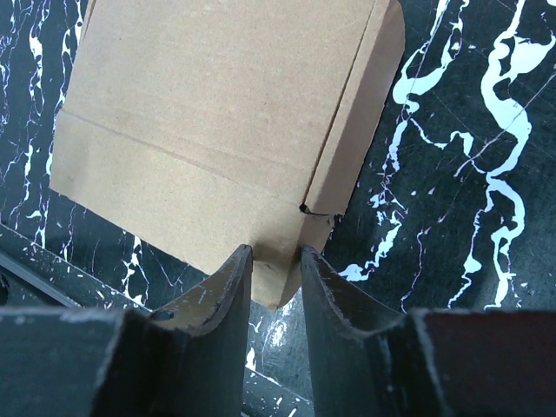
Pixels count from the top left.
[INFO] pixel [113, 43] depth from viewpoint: 7.5 in
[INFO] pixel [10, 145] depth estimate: 13.0 in
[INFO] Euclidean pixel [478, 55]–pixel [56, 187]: 9.9 in
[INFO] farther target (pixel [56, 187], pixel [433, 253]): pixel [56, 187]
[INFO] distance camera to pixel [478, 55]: 6.3 in
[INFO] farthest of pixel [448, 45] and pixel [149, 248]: pixel [149, 248]
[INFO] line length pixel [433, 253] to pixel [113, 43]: 8.1 in
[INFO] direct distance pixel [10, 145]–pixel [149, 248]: 8.3 in
